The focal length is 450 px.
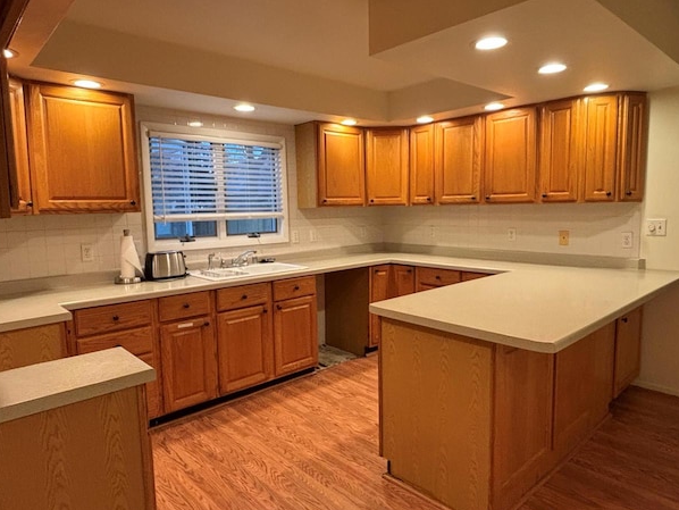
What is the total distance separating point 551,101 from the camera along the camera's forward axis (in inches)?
130

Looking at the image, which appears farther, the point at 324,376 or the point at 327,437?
the point at 324,376

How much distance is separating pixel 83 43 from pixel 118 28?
0.20 m

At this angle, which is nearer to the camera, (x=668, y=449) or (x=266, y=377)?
(x=668, y=449)

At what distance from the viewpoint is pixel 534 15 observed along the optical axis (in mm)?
1701

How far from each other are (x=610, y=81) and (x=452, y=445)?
7.62ft

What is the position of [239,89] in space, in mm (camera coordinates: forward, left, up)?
(3002, 670, 1105)

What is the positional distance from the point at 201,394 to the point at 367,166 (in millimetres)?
2459

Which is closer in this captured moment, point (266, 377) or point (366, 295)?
point (266, 377)

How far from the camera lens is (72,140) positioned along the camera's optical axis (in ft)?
8.51

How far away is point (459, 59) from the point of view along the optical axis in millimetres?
2217

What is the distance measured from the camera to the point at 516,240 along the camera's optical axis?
3904 mm

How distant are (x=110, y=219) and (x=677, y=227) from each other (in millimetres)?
3837

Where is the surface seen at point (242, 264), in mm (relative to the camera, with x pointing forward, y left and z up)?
(3725, 801, -75)

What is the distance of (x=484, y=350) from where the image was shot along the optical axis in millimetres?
1848

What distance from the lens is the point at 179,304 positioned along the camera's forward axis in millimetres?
2851

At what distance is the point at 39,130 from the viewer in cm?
248

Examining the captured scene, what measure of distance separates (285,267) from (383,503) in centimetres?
201

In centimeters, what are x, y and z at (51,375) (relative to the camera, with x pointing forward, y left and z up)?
(120, 77, -32)

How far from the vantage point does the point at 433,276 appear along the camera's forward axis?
387 cm

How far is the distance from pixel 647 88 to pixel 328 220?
8.76ft

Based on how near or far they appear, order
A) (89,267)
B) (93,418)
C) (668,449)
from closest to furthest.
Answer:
(93,418), (668,449), (89,267)

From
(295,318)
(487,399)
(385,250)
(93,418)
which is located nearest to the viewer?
(93,418)
